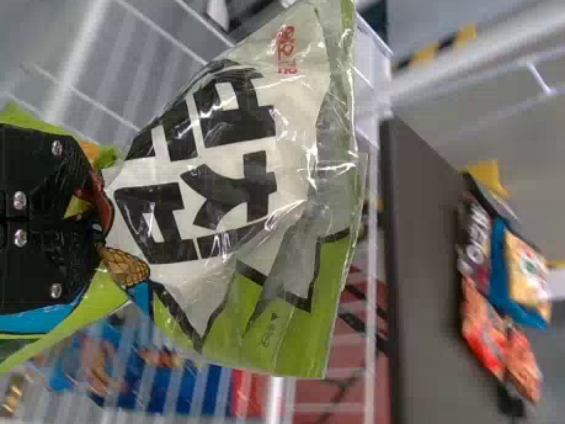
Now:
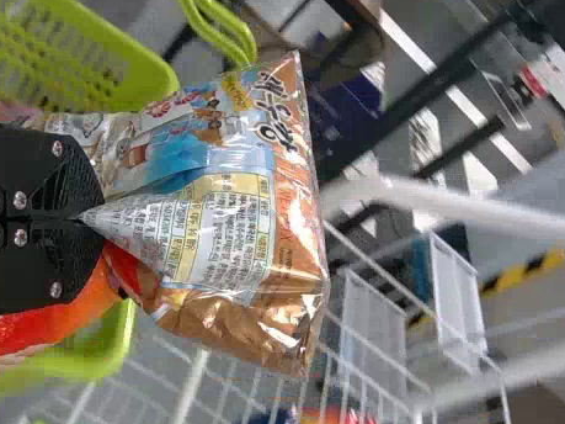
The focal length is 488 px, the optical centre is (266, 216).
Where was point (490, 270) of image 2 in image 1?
[404, 53]
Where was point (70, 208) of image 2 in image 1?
moved
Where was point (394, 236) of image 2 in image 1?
hidden
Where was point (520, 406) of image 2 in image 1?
[408, 163]
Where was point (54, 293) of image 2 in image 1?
on the gripper
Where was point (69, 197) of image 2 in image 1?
moved
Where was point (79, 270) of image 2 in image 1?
on the gripper
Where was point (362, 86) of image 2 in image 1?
out of view
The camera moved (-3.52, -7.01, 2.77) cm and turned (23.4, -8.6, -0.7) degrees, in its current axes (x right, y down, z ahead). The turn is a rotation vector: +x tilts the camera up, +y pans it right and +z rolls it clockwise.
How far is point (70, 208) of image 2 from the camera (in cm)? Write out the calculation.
Match in image 1: it moved, so can't triangulate
Depth by eye ≈ 15.7 cm
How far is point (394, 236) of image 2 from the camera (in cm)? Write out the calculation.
Match in image 1: hidden, so can't triangulate
Depth by eye ≈ 267.0 cm
